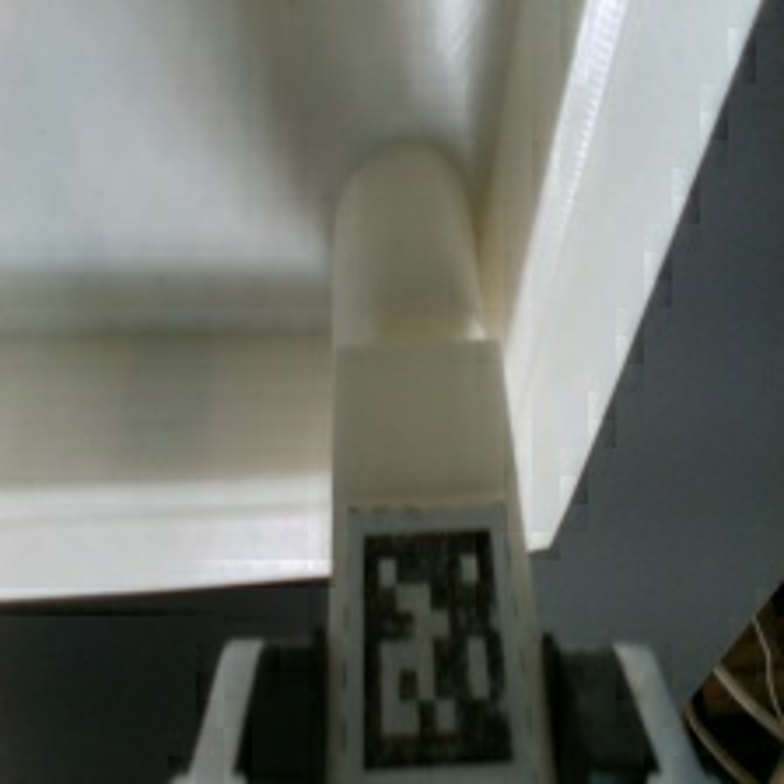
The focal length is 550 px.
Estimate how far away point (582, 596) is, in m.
0.238
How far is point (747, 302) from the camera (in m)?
0.160
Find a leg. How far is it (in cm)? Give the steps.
Position in the image: (414, 386)
Edges: (334, 465), (512, 465)
Span in pixels = 512 - 334 = 178 px
Actual span ~ 2.7 cm
Distance = focal length * actual span / span in pixels = 550 * 2.7 / 178 = 8.3 cm
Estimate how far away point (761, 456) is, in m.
0.200
